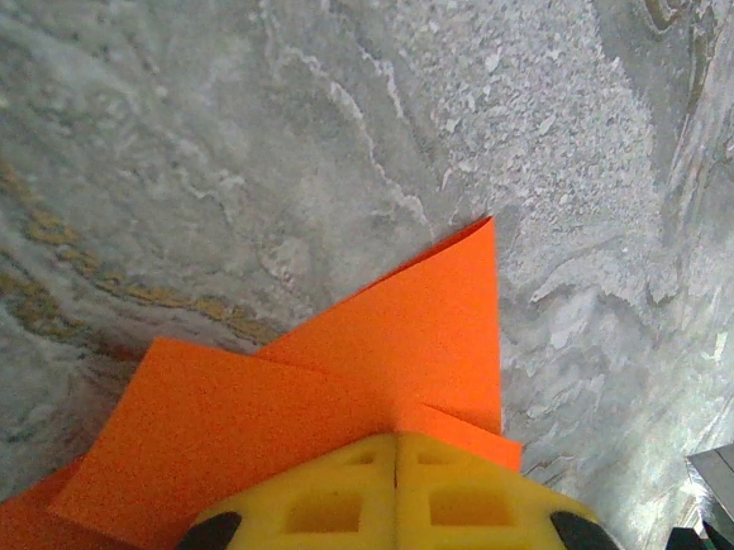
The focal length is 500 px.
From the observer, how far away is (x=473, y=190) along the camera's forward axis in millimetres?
89

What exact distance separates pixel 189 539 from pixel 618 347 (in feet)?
0.501

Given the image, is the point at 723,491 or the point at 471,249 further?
the point at 723,491

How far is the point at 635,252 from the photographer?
0.153 m

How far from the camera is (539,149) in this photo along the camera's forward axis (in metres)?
0.099

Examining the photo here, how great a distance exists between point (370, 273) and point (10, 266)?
45 mm

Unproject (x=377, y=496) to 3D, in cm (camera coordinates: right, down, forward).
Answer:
(0.2, 3.0, 6.8)

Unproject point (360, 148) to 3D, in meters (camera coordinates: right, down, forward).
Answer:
(-0.001, -0.018, 0.069)

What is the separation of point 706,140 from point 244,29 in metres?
0.178

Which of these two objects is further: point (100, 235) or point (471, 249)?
point (471, 249)

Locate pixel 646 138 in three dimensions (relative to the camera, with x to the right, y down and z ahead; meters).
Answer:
(0.077, -0.038, 0.134)

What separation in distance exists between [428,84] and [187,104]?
0.037 metres

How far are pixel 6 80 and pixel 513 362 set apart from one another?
106mm

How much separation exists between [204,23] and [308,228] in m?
0.027

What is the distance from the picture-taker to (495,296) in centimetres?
10.1

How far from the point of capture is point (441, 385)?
9.7cm

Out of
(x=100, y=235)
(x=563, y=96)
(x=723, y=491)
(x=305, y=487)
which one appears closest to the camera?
(x=100, y=235)

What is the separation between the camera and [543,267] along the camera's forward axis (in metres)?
0.115

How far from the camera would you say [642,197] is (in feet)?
0.471

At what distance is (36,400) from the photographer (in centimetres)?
5.1

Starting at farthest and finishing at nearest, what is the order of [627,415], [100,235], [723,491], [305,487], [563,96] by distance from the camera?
[627,415] → [723,491] → [563,96] → [305,487] → [100,235]

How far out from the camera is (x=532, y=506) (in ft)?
0.209
